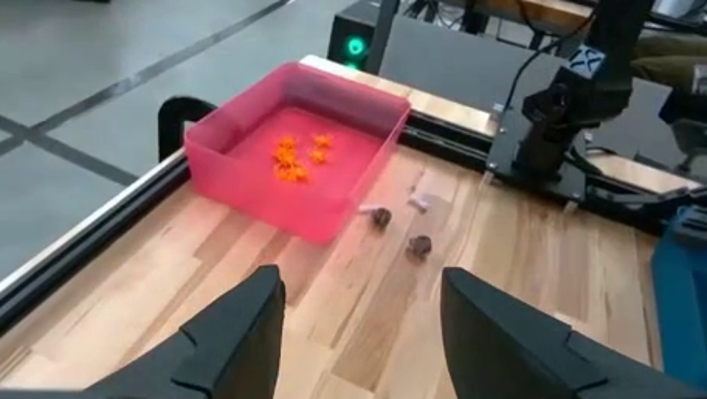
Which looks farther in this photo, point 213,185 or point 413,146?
point 413,146

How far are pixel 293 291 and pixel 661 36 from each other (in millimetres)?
1674

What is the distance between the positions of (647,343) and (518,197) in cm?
22.5

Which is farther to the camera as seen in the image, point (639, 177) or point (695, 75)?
point (695, 75)

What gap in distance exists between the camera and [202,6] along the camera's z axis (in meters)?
3.415

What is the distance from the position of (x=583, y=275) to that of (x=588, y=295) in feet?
0.104

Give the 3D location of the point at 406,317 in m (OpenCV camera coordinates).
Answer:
(0.048, 0.108, 0.464)

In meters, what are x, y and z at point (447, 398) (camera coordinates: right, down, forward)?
(0.075, 0.160, 0.407)

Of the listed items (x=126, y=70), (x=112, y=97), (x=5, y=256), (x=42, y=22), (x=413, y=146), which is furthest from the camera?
(x=42, y=22)

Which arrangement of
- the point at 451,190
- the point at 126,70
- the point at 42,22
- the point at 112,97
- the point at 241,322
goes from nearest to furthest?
the point at 241,322 < the point at 451,190 < the point at 112,97 < the point at 126,70 < the point at 42,22

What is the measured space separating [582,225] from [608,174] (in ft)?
0.458

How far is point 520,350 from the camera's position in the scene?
2.82 inches

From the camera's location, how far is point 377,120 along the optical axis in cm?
69.5

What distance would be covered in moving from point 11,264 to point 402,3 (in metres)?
1.488

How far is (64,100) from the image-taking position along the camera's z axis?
2208mm

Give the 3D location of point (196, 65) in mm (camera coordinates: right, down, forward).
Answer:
(-867, -733, 2715)

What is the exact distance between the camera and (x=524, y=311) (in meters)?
0.083

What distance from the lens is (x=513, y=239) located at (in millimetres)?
587

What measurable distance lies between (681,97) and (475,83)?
649 mm

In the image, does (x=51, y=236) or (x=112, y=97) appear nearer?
(x=51, y=236)

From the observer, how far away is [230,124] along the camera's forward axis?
593mm

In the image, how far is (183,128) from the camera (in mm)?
615

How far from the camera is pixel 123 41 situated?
2.797 metres
